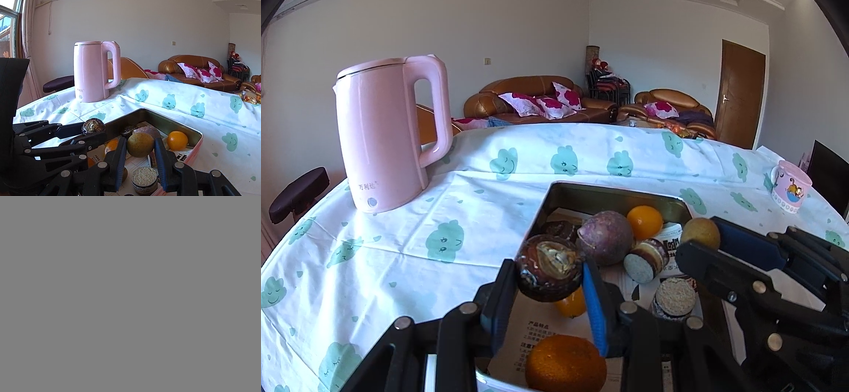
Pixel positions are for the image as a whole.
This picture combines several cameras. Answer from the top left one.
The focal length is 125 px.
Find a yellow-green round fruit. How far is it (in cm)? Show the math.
Pixel: (140, 144)
Edges: (140, 132), (140, 157)
Size in pixels = 157 − 132 = 25 px
Physical size ≈ 2.4 cm
Depth = focal length × physical size ÷ size in pixels = 125 × 2.4 ÷ 25 = 12.0 cm
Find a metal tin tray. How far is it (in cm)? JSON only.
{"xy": [178, 125], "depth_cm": 22.7}
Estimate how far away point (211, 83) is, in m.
2.079
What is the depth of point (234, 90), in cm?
233.0
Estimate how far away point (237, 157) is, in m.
0.176
